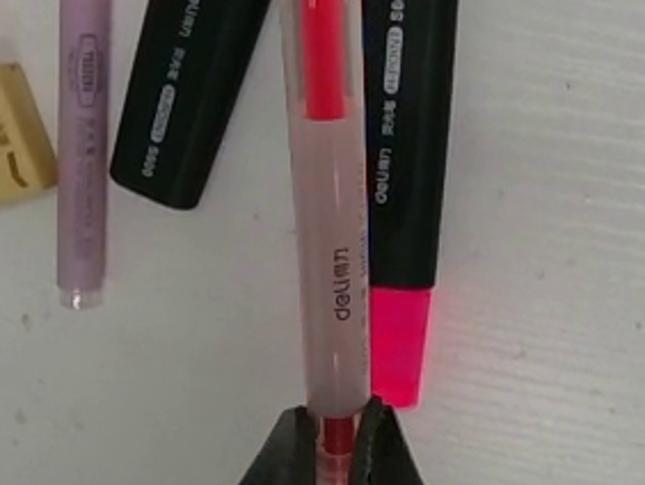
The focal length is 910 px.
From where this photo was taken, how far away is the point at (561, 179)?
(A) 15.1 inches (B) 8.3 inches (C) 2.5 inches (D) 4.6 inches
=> B
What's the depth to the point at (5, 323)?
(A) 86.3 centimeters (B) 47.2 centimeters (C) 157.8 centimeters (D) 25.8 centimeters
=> D
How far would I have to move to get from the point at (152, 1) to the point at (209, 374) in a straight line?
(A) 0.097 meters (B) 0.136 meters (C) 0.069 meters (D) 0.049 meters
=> A
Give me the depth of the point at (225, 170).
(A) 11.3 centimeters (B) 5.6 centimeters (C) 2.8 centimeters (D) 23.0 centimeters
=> D
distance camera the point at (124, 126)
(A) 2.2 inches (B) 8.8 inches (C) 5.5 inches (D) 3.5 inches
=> B
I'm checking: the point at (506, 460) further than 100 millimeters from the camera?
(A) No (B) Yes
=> B
